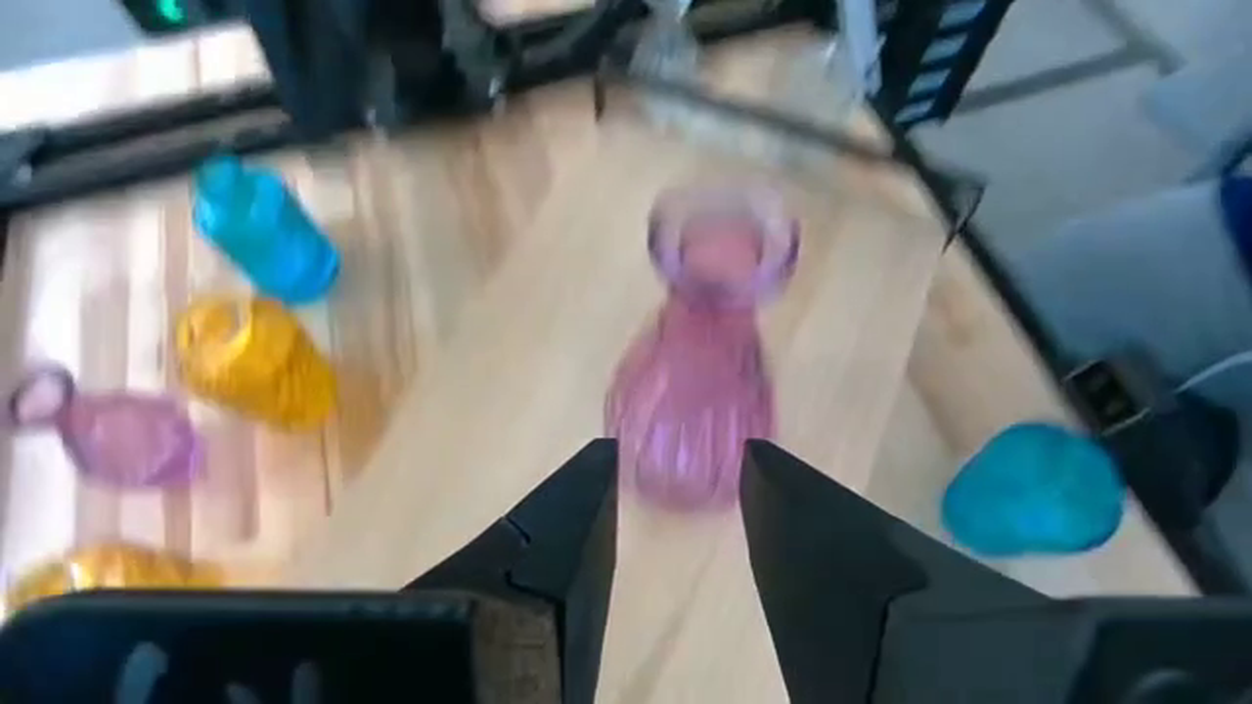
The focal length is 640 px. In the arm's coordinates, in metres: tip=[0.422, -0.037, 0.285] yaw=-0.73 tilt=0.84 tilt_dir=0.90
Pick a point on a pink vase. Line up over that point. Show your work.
Pink vase: at (128, 433)
Where the gripper would land: (683, 594)
Error right in the picture: about -0.322 m
Error up in the picture: about 0.099 m
Picture right, in the arm's axes = (cos(yaw), sin(yaw)) = (cos(-0.73), sin(-0.73)) = (0.745, -0.667)
Picture up, in the arm's axes = (-sin(yaw), cos(yaw)) = (0.667, 0.745)
Move = error right * picture right + error up * picture up = -0.322 * (0.745, -0.667) + 0.099 * (0.667, 0.745) = (-0.174, 0.289) m
Target = tip + move = (0.422, -0.037) + (-0.174, 0.289) = (0.248, 0.252) m
Length of the move = sqrt((-0.174)^2 + 0.289^2) = 0.337 m
Lined up before the move (within 0.02 m)? 0.337 >= 0.02, so no
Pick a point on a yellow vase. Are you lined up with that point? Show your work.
Yellow vase: at (255, 368)
Where the gripper would land: (683, 594)
Error right in the picture: about -0.246 m
Error up in the picture: about 0.134 m
Picture right, in the arm's axes = (cos(yaw), sin(yaw)) = (cos(-0.73), sin(-0.73)) = (0.745, -0.667)
Picture up, in the arm's axes = (-sin(yaw), cos(yaw)) = (0.667, 0.745)
Move = error right * picture right + error up * picture up = -0.246 * (0.745, -0.667) + 0.134 * (0.667, 0.745) = (-0.094, 0.264) m
Target = tip + move = (0.422, -0.037) + (-0.094, 0.264) = (0.328, 0.227) m
Length of the move = sqrt((-0.094)^2 + 0.264^2) = 0.280 m
Lined up (within 0.02 m)? 0.280 >= 0.02, so no
